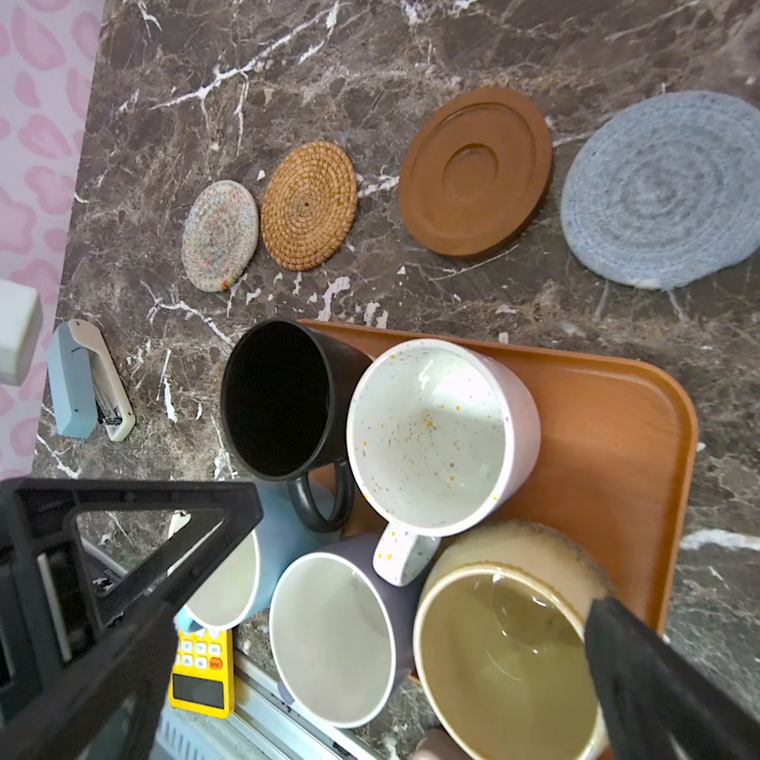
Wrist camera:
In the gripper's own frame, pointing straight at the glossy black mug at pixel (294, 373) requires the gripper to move down.
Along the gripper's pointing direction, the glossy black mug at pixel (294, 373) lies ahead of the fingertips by 216 mm.
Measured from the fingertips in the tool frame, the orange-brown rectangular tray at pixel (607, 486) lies 135 mm right, 76 mm down and 138 mm forward.
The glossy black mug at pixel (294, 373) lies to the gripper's left.
